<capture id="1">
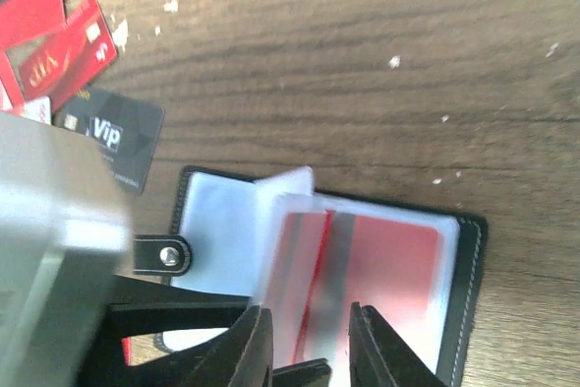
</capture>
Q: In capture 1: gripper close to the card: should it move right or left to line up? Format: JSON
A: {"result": "left"}
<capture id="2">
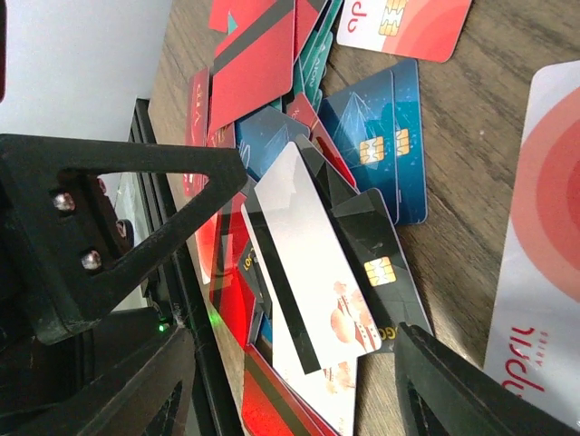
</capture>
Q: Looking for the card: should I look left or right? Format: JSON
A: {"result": "right"}
